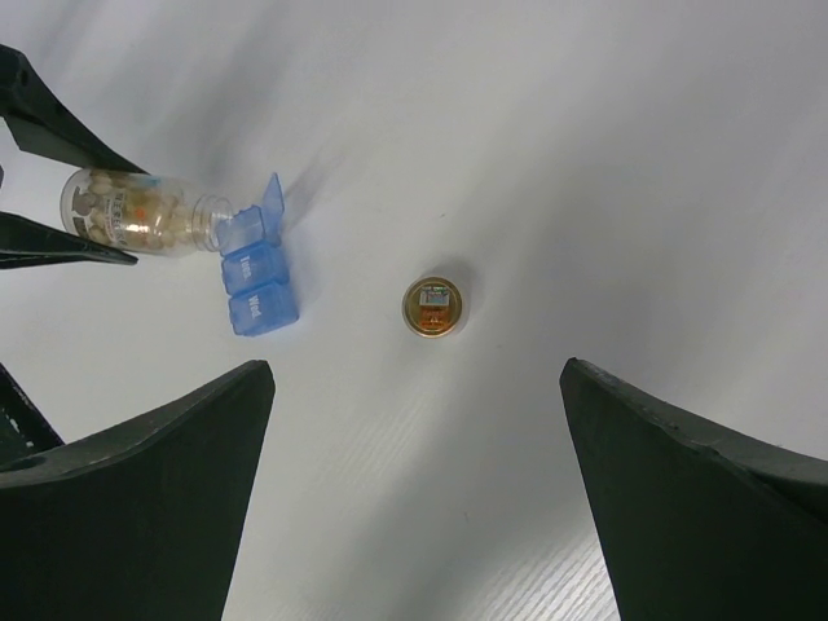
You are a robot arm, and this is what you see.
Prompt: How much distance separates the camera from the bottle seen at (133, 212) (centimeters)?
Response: 30.2 cm or so.

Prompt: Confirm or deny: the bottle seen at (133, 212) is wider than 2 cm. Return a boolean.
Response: true

